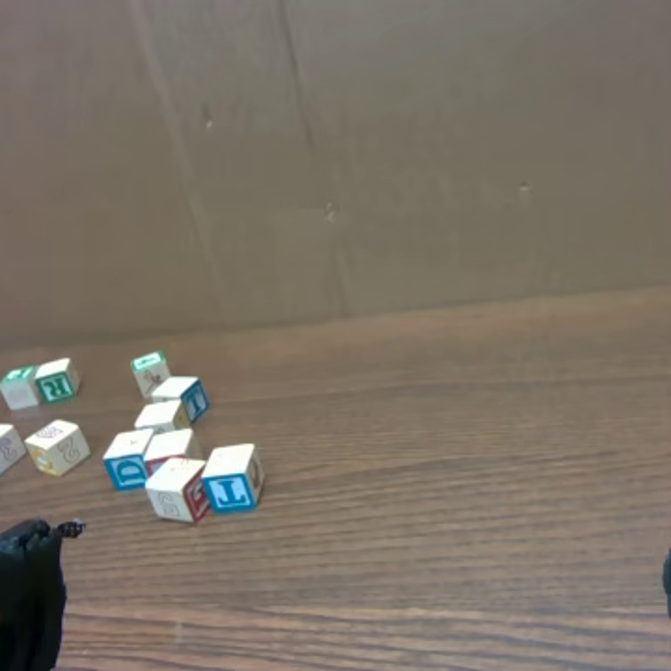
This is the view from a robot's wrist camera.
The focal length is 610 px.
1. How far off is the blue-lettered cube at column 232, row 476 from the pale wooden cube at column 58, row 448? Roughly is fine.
Around 175 millimeters, point to point.
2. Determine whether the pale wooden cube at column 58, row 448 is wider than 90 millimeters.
no
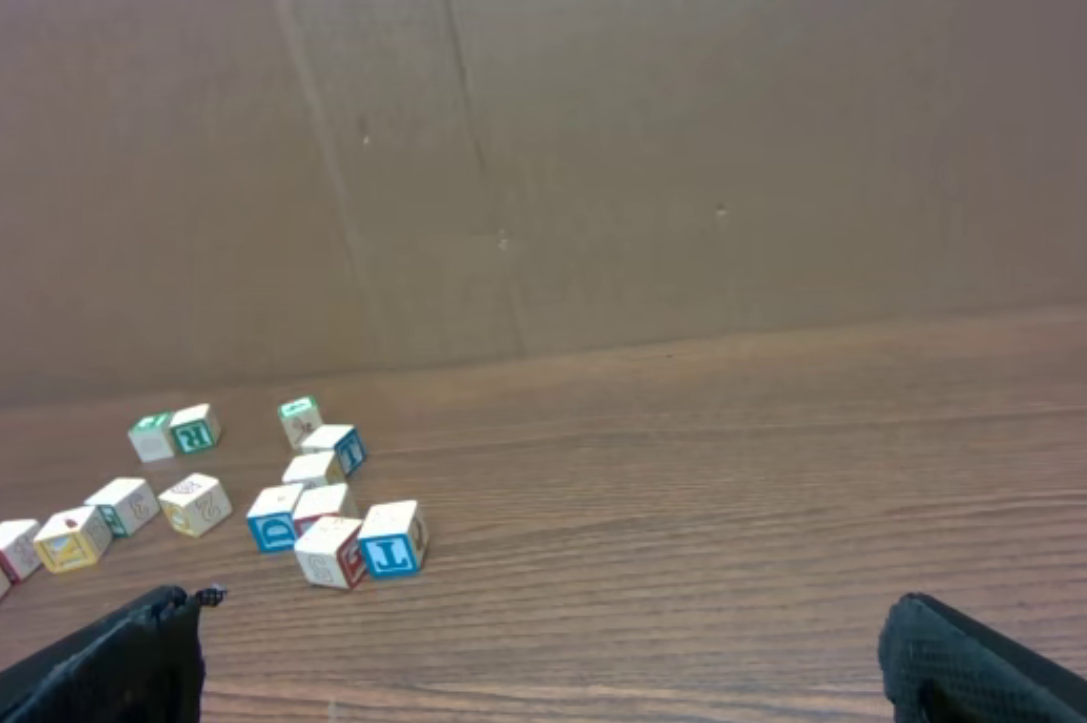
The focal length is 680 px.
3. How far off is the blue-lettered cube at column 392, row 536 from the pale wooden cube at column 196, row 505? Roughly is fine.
Around 175 millimeters, point to point.
